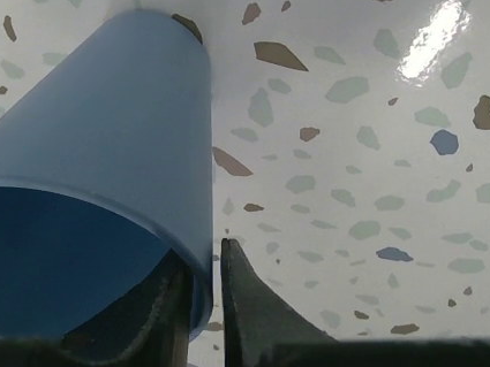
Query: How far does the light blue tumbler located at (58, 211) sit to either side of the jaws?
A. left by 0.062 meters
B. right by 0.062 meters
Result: A. left by 0.062 meters
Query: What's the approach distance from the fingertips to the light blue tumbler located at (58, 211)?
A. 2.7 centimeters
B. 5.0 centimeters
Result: A. 2.7 centimeters
